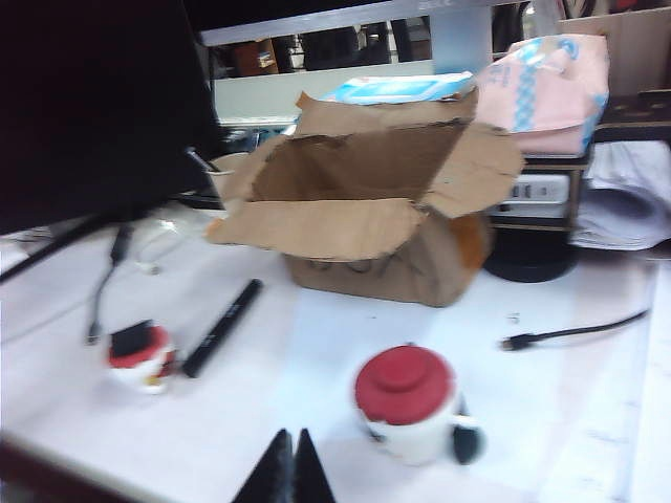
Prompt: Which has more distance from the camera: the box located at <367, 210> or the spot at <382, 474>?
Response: The box located at <367, 210>.

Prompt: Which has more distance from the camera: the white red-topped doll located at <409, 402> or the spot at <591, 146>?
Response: The spot at <591, 146>.

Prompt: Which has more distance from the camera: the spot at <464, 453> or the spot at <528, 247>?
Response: The spot at <528, 247>.

